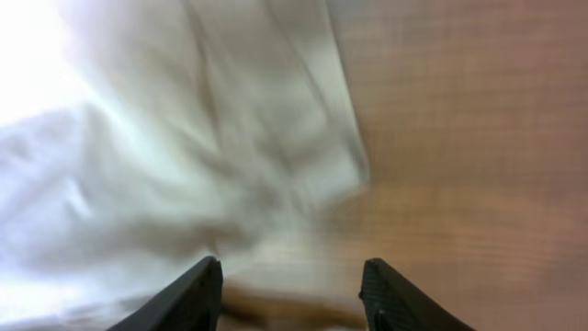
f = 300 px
[request] Report the depth value at the wrinkled cream cloth seen at (x=200, y=156).
[reply] About 15.1 cm from the camera.
[request] The wrinkled cream cloth seen at (x=200, y=156) on the left side of the tool? (yes/no)
[reply] Yes
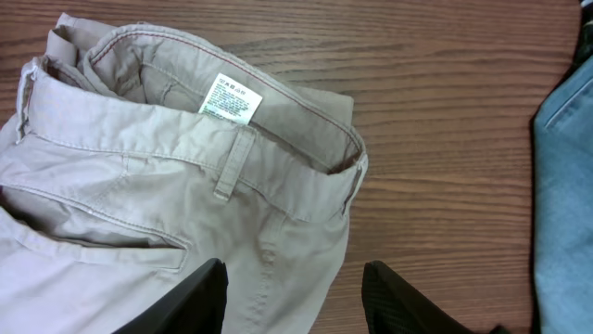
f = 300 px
[request] Report the depth value at the waistband seen at (x=85, y=120).
[reply] About 20.3 cm from the camera.
[request] The small white label seen at (x=232, y=101) on the left side of the tool? (yes/no)
[reply] Yes
